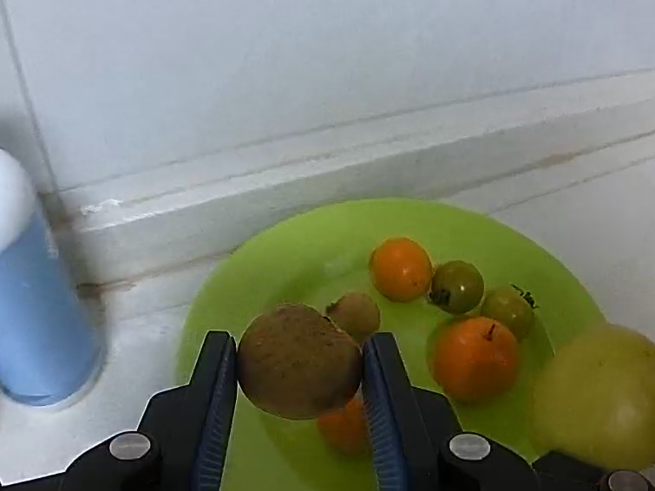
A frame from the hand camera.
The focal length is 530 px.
how wide would u say the brown fruit at (x=299, y=358) is
Options: 2.8 cm | 5.1 cm | 1.5 cm | 0.8 cm
2.8 cm
